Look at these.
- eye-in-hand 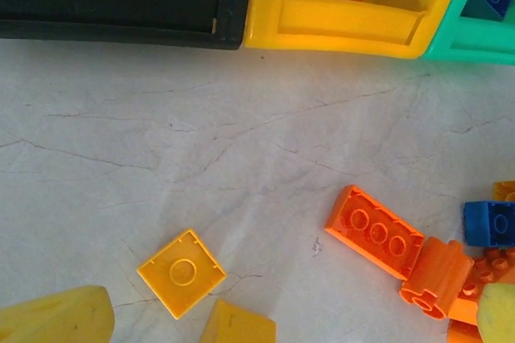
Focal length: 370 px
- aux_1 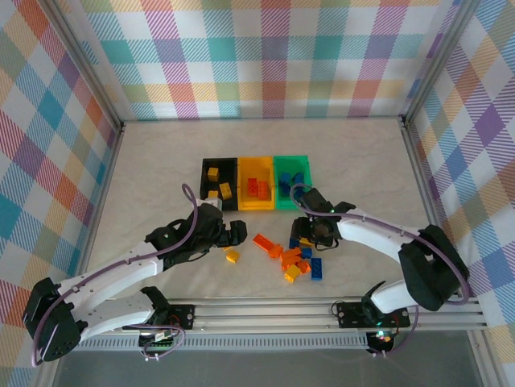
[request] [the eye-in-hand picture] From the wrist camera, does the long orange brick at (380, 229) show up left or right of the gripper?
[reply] right
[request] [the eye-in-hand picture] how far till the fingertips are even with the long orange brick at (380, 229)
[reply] around 12.2 cm
